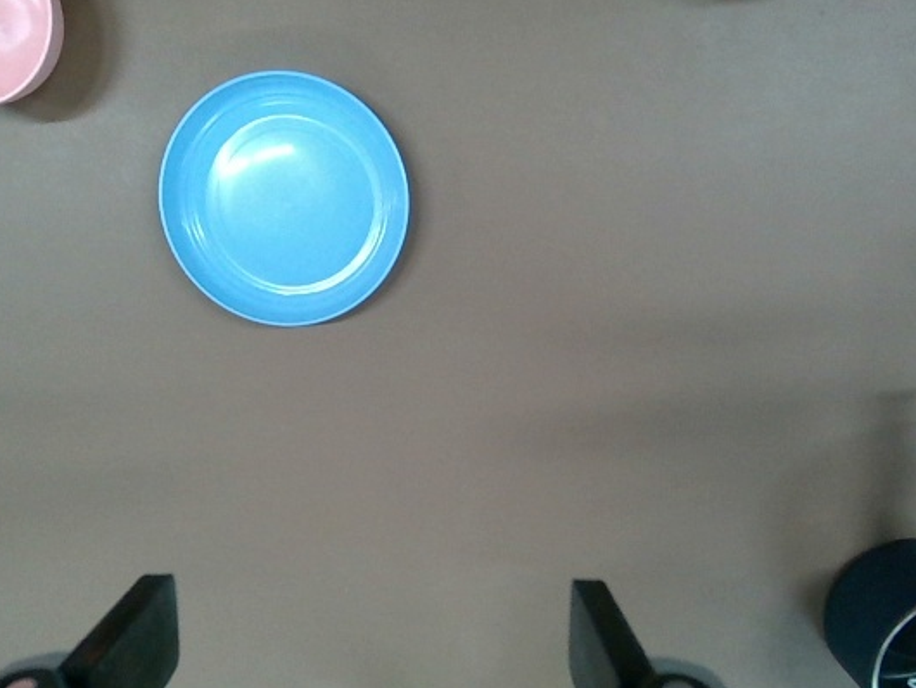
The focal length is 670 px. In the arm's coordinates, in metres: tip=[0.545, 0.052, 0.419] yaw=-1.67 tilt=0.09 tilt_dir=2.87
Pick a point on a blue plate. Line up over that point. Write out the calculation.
Blue plate: pixel (284, 197)
Going straight down, the gripper lands at: (414, 321)
Error right in the image ≈ -0.105 m
Error up in the image ≈ 0.105 m
Image right, in the arm's axes = (cos(yaw), sin(yaw)) = (cos(-1.67), sin(-1.67)) = (-0.099, -0.995)
Image up, in the arm's axes = (-sin(yaw), cos(yaw)) = (0.995, -0.099)
Move = error right * image right + error up * image up = -0.105 * (-0.099, -0.995) + 0.105 * (0.995, -0.099) = (0.115, 0.094) m
Target = tip + move = (0.545, 0.052) + (0.115, 0.094) = (0.660, 0.146) m
Distance to move = sqrt(0.115^2 + 0.094^2) = 0.149 m
Lined up before moving (within 0.02 m)? 0.149 >= 0.02, so no
